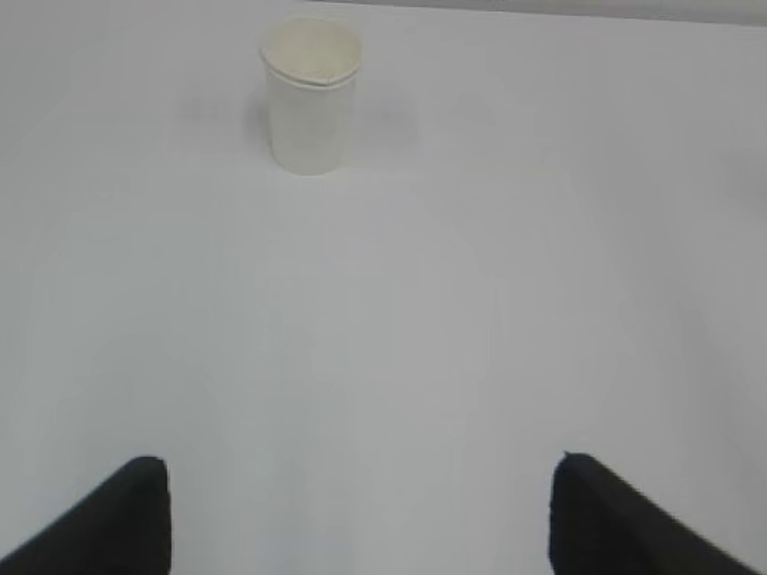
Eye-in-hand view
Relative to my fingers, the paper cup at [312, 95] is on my left.
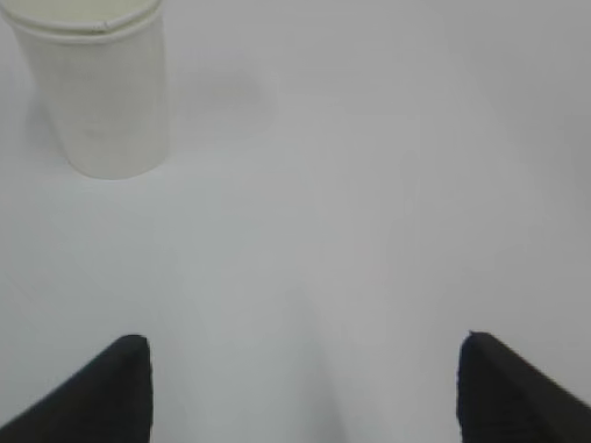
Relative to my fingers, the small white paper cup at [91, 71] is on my left.
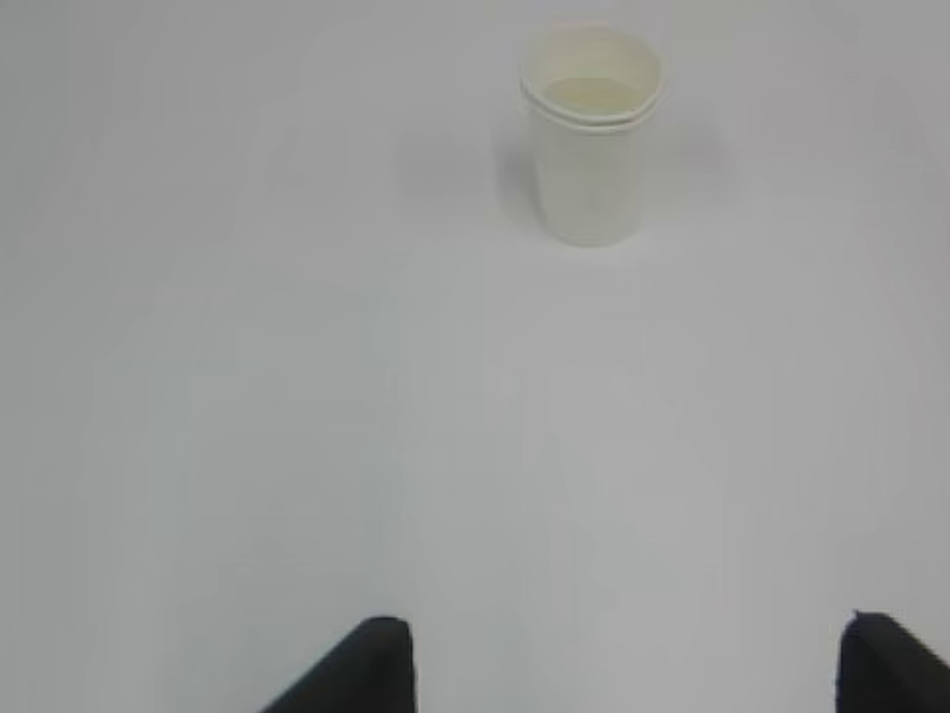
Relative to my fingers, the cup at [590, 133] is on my left.
